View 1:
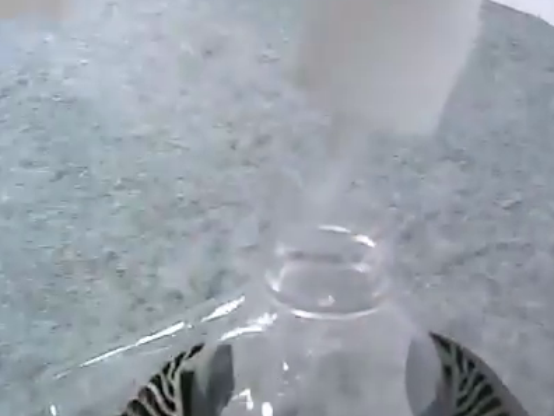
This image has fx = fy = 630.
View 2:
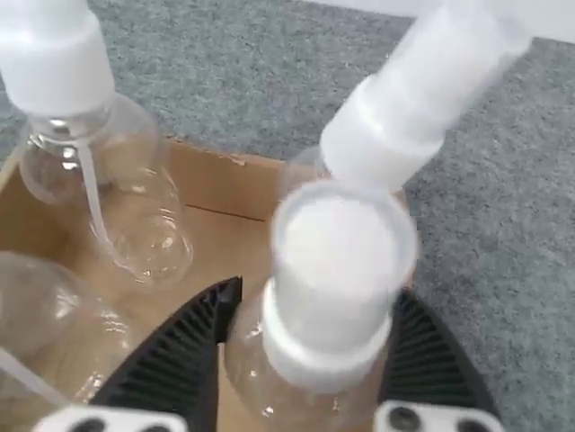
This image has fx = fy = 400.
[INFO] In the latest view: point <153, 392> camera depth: 8.3cm
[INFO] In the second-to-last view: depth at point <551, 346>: 24.0cm
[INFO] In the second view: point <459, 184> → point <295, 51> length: 14.8cm
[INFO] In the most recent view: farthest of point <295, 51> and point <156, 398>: point <295, 51>
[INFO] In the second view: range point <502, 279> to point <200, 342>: 16.4cm
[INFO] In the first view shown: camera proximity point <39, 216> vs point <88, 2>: point <39, 216>
